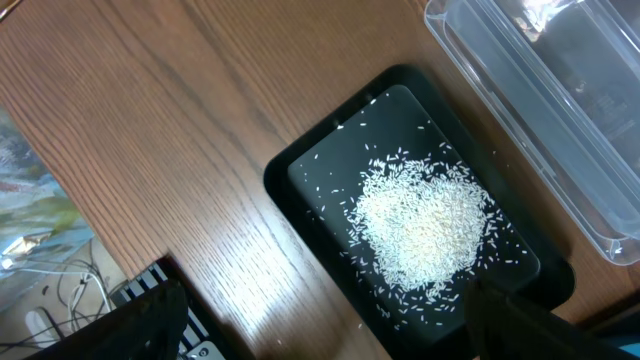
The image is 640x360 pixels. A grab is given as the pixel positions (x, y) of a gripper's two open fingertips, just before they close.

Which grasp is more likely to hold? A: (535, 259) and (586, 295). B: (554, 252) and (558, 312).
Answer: A

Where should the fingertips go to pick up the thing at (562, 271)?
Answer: [[526, 270], [587, 295]]

